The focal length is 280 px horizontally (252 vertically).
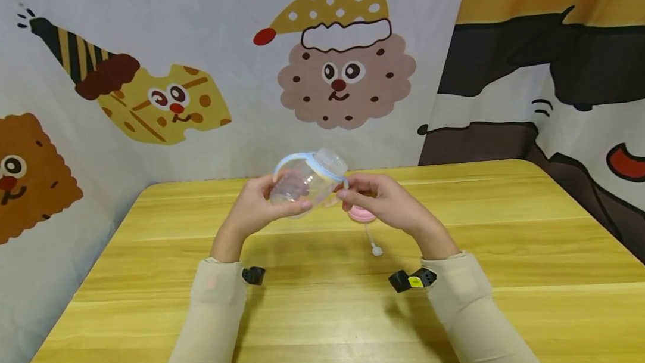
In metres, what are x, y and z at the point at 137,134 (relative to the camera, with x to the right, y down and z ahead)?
(-0.424, -0.118, 0.604)

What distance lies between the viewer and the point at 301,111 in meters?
0.595

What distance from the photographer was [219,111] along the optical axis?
561mm

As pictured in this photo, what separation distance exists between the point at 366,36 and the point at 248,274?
1.563ft

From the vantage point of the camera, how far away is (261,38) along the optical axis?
0.469 metres

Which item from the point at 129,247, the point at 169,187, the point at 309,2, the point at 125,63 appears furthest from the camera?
the point at 169,187

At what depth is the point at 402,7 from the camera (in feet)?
1.510

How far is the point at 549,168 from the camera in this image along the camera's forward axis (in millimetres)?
709

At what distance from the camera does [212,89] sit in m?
0.526

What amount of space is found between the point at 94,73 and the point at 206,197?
36.5cm

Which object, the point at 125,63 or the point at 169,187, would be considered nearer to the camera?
the point at 125,63

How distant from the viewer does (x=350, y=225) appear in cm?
59.3

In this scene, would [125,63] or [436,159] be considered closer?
[125,63]

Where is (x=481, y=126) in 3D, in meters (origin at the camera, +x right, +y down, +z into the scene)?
(0.367, -0.141, 0.672)

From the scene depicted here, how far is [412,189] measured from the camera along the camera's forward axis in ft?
2.223

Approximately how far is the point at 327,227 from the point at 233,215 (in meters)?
0.238

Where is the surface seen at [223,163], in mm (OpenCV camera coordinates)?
(-250, -51, 688)

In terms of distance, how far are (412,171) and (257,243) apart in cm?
43.7

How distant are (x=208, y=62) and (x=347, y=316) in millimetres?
543

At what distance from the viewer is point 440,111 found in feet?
2.077

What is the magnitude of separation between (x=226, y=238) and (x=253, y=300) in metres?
0.164

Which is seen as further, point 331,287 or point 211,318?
point 331,287

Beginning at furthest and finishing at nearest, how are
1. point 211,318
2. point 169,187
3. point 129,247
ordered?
point 169,187
point 129,247
point 211,318
